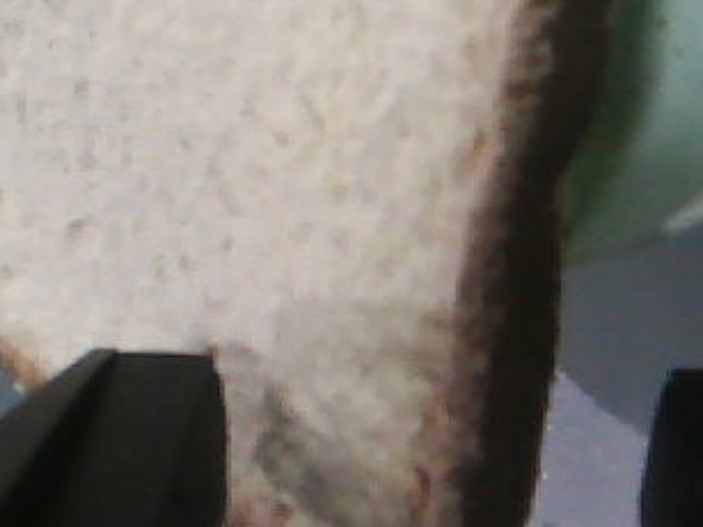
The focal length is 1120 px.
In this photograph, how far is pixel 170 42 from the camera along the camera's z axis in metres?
0.13

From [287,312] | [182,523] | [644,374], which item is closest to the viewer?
[182,523]

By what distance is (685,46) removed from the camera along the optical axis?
0.13 metres

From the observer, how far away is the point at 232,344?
134 millimetres

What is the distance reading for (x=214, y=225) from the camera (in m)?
0.13

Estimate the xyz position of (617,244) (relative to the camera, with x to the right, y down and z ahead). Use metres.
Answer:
(0.031, -0.002, 0.128)

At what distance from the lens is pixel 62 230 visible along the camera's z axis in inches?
6.01

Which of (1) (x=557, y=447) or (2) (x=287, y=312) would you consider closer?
(2) (x=287, y=312)

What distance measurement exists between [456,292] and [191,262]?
0.04 metres

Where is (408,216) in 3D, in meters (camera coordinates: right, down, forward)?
(0.006, -0.005, 0.114)

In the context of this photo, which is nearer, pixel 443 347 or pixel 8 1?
pixel 443 347

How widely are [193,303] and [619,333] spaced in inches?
2.20

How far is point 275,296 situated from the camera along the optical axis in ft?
0.42

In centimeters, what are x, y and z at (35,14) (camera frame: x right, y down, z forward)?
(-4.1, -3.2, 14.7)

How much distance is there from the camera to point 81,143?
0.482 ft

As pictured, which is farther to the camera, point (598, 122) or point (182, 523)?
point (598, 122)

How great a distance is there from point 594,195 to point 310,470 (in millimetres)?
45

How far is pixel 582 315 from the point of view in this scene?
0.497 feet

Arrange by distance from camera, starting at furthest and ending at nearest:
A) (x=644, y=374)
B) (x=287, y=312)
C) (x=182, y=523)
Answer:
1. (x=644, y=374)
2. (x=287, y=312)
3. (x=182, y=523)

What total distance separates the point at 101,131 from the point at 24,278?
0.03 meters

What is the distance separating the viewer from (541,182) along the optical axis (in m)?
0.11

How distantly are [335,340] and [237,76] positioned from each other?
0.105 feet
